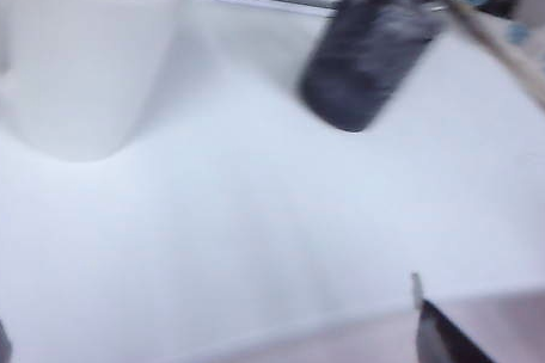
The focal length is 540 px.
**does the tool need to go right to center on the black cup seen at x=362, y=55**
yes

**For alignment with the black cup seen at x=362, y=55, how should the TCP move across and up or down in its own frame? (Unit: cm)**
Move the gripper 7.8 centimeters right and 7.2 centimeters down.

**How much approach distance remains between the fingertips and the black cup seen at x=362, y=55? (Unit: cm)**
About 28.6 centimeters along the axis.

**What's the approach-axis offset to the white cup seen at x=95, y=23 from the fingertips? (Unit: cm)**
I'd say 16.6 centimeters.

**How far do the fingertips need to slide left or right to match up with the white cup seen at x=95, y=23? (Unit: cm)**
From here, 6.6 centimeters left.

